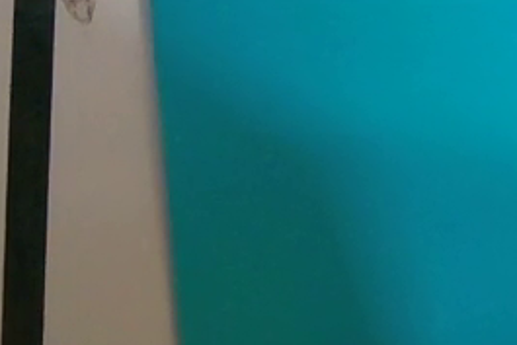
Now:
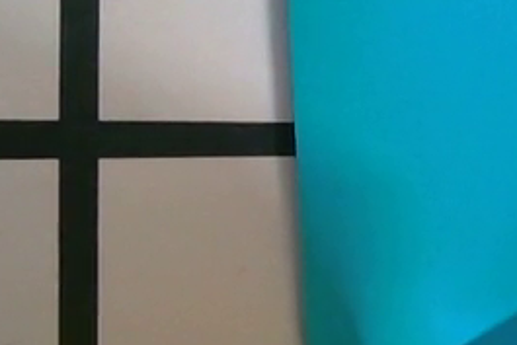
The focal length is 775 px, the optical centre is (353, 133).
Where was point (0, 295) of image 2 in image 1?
out of view
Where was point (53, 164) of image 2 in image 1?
out of view
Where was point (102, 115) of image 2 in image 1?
out of view
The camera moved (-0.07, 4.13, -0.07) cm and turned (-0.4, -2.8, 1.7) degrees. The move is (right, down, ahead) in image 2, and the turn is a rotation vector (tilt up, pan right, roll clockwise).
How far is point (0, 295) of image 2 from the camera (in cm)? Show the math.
Same point in image 1: out of view, so can't triangulate
Depth: about 7.7 cm
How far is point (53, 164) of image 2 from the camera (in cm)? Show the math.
Same point in image 1: out of view, so can't triangulate
Depth: about 7.9 cm
